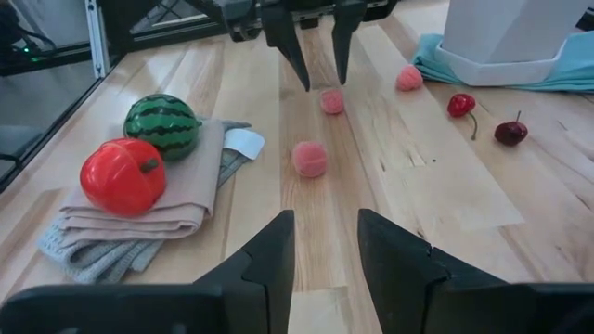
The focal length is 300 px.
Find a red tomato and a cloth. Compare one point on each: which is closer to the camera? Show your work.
Red tomato: at (122, 172), depth ≈ 21.4 cm
Cloth: at (570, 78), depth ≈ 30.0 cm
Comparison: 21.4 < 30.0
Answer: red tomato
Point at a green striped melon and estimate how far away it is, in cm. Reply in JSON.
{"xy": [161, 122], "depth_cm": 25.0}
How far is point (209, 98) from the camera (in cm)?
41.9
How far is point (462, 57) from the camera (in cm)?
33.4
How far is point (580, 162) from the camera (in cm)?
23.9
